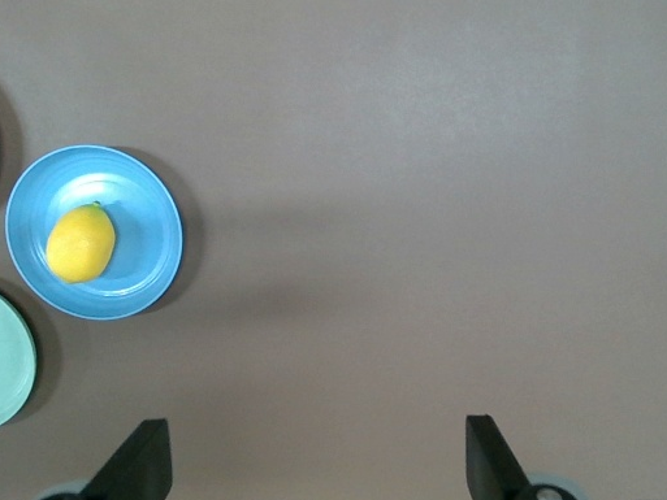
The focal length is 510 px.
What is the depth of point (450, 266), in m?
0.581
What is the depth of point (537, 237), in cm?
57.3
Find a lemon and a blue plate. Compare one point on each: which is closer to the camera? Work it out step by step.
Lemon: at (81, 242), depth: about 51.0 cm
Blue plate: at (147, 207), depth: about 56.5 cm
Compare the depths: 51.0 < 56.5
Answer: lemon
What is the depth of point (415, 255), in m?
0.579
